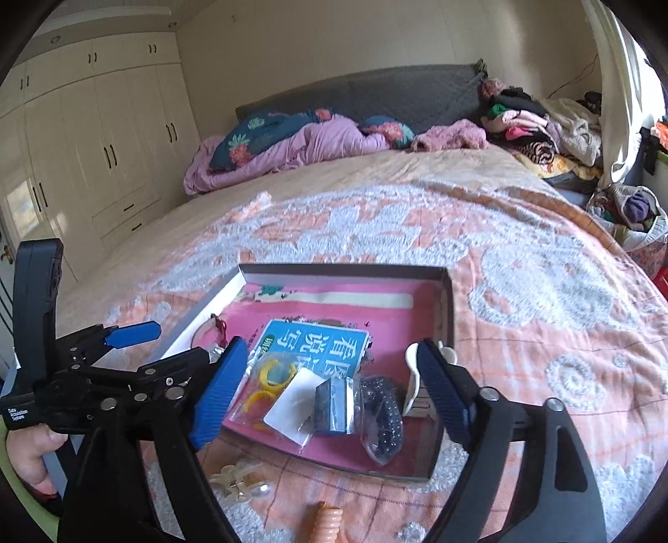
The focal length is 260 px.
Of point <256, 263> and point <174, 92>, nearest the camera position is point <256, 263>.
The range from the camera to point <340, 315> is 29.4 centimetres.
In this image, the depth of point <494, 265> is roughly 30.7 centimetres.
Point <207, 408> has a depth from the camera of 7.2 centimetres.
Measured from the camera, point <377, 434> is 14.3 centimetres away.
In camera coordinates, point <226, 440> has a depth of 18.1 centimetres.
